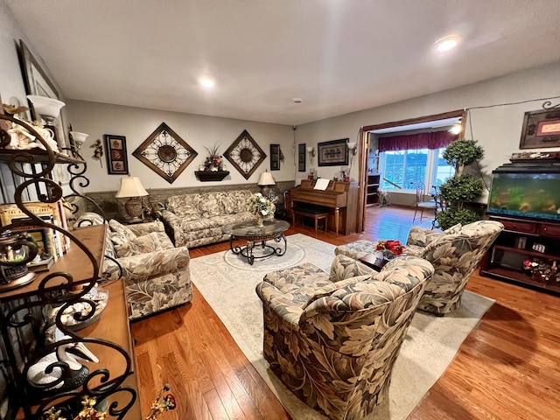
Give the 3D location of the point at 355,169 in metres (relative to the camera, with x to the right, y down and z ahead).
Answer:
(1.57, -0.84, 4.83)

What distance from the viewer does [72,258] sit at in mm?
974

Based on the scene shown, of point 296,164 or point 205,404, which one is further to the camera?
point 296,164

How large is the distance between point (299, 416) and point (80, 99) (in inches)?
192

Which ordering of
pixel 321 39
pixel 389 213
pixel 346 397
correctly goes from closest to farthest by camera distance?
pixel 346 397 → pixel 321 39 → pixel 389 213

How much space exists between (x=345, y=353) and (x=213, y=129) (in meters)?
4.85

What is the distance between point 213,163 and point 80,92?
227 cm

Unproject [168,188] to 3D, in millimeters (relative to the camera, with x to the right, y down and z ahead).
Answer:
(-2206, -424, 4613)

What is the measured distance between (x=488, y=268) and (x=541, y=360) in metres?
1.53

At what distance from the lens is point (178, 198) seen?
4.52 m

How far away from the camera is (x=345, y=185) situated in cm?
467

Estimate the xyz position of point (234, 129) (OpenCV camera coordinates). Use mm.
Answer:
(-1022, -1800, 5188)

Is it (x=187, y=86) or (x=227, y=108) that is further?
(x=227, y=108)

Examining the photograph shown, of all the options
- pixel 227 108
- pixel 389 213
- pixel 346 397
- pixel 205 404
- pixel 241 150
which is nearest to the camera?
pixel 346 397

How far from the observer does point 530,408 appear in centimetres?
138

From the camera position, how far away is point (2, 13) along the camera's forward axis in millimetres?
1431

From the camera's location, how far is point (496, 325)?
2.07 meters

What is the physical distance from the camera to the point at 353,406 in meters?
1.23

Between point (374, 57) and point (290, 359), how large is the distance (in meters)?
2.74

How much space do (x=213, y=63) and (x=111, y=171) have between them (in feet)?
9.50

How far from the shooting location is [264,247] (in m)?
3.99

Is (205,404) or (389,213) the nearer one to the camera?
(205,404)

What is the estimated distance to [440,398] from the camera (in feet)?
4.75
